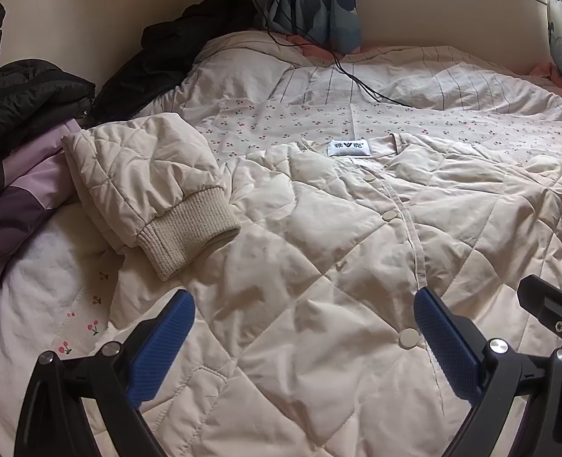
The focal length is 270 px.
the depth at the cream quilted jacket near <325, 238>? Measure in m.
Approximately 0.23 meters.
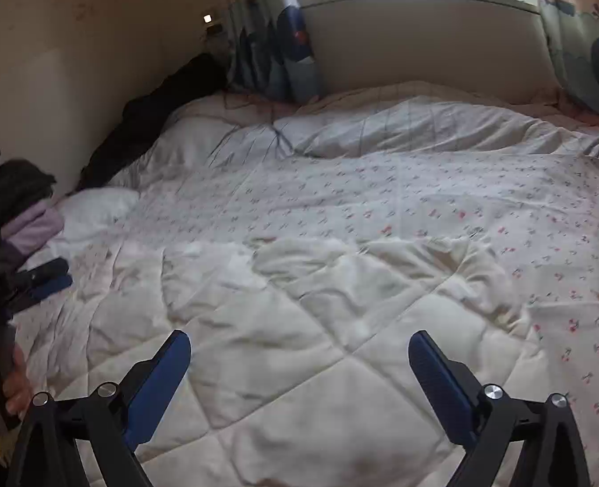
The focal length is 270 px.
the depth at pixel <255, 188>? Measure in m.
Approximately 0.55 meters.
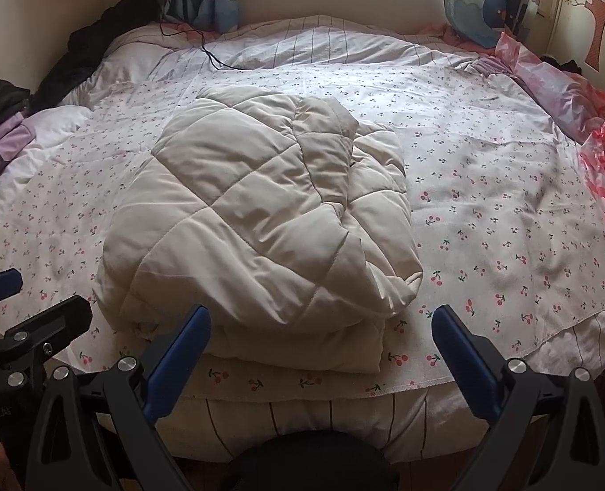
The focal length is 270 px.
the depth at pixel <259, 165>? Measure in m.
Approximately 0.21 meters.
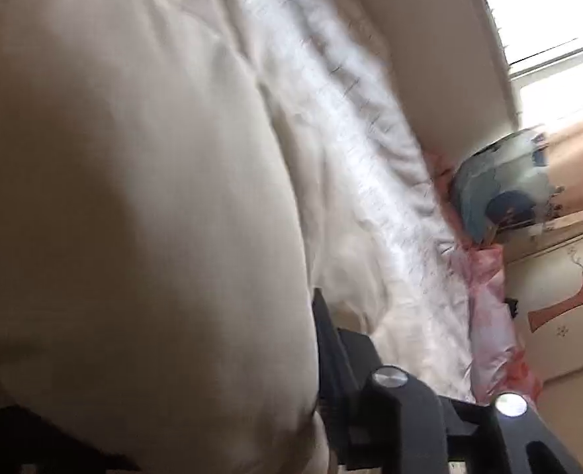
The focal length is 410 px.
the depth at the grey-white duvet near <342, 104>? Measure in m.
Approximately 0.71 meters.
